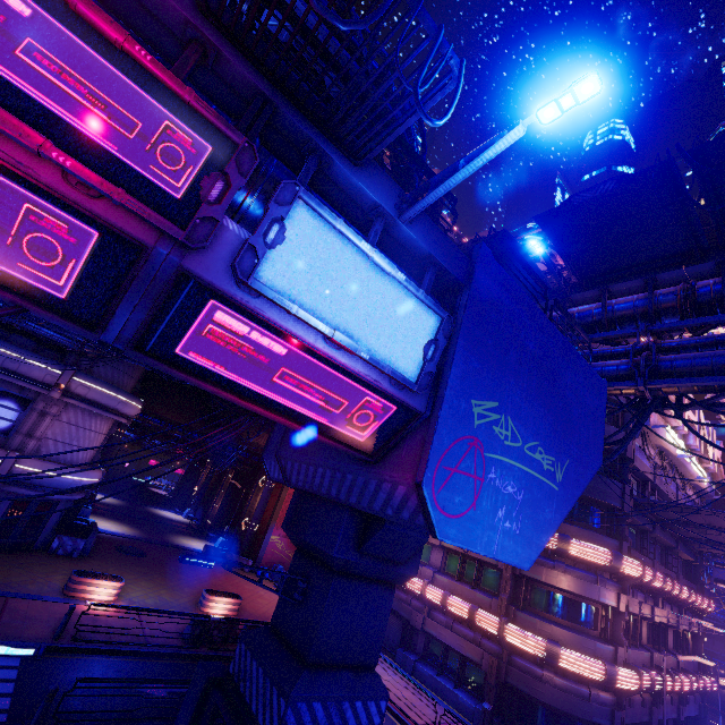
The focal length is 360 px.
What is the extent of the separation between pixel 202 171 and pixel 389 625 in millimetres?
27802

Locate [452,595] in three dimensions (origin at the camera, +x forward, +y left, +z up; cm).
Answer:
(2081, -517, -1337)

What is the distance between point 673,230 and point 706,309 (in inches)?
114

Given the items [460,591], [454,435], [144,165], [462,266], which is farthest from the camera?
[460,591]

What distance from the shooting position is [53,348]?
19750 millimetres

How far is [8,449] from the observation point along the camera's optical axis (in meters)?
17.8

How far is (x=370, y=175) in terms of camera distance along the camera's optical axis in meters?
6.36

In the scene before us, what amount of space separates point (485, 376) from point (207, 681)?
9.83 metres

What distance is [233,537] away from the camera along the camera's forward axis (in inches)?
1332

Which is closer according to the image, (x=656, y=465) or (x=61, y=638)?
(x=61, y=638)

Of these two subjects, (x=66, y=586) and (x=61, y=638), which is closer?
(x=61, y=638)

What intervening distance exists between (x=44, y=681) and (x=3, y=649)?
6.40 ft

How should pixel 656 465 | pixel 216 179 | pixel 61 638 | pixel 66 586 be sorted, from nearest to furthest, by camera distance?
pixel 216 179, pixel 61 638, pixel 66 586, pixel 656 465

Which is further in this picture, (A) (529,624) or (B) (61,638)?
(A) (529,624)

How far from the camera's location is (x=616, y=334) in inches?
538

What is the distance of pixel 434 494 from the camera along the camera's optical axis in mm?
6332

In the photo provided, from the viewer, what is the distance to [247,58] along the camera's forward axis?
509 centimetres

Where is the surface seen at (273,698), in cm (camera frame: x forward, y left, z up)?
(762, 187, -706)

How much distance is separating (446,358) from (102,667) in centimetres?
1614

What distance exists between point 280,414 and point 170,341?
2051 millimetres

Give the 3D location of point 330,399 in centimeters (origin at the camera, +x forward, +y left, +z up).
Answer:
(623, 56, -63)

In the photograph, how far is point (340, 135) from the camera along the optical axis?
19.1 feet

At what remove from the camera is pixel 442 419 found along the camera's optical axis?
6672 millimetres
